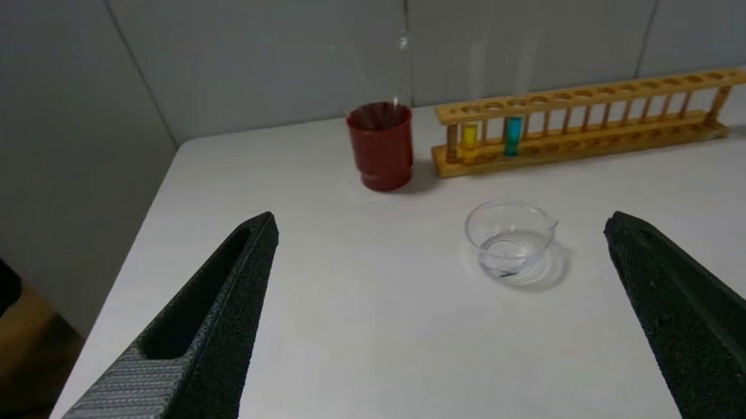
**Question:** If this photo were rotated 180 degrees, would the blue tube end up to the right or left of the dark red cup? Format: JSON
**Answer:** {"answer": "left"}

**Question:** Compared with the left side of the image, does the right side show more or less of the wooden rack located at [559, 143]? Format: JSON
**Answer:** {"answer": "more"}

**Question:** In the camera's image, would moving the dark red cup straight to the right head it toward the blue tube? Format: JSON
**Answer:** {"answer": "yes"}

**Question:** If this photo were mirrored left to right, would the wooden rack located at [559, 143] end up on the left half? Format: JSON
**Answer:** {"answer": "yes"}

